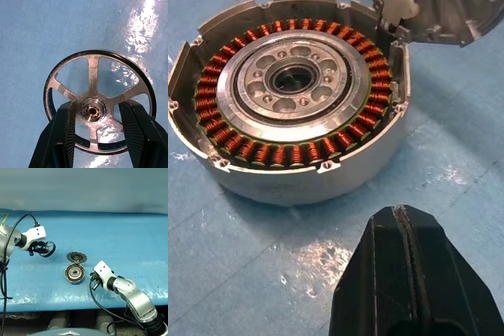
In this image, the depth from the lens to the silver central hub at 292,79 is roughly 149 millimeters.
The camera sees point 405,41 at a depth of 143 millimeters.
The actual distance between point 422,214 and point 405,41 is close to 85 millimeters.
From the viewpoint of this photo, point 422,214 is 88 millimeters away.
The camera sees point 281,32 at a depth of 156 millimeters.
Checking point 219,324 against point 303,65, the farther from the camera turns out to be point 303,65.
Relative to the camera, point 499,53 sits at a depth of 188 millimeters.
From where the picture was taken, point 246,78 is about 143 millimeters away.
